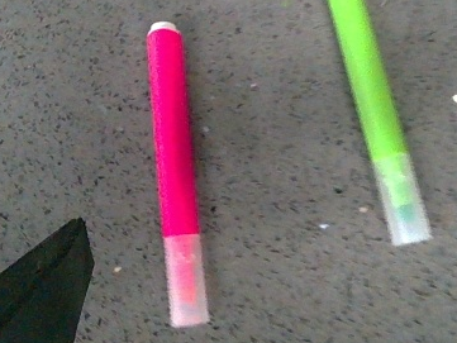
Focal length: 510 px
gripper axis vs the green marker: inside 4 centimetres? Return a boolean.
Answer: False
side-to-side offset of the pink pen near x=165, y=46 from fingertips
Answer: 4.4 centimetres to the left
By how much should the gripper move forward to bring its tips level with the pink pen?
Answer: 13.4 centimetres
